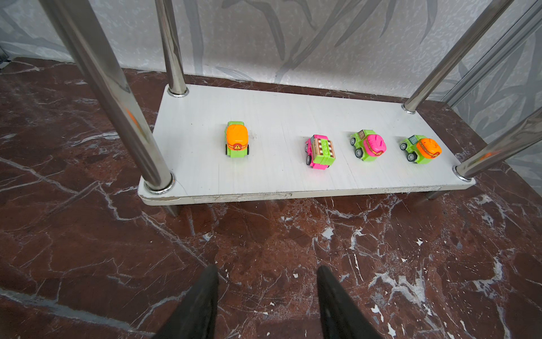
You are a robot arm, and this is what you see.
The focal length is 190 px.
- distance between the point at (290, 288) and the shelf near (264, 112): 24.1 cm
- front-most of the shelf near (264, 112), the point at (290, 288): the point at (290, 288)
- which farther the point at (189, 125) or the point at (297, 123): the point at (297, 123)
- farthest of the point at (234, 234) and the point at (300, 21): the point at (300, 21)
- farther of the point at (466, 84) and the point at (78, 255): the point at (466, 84)
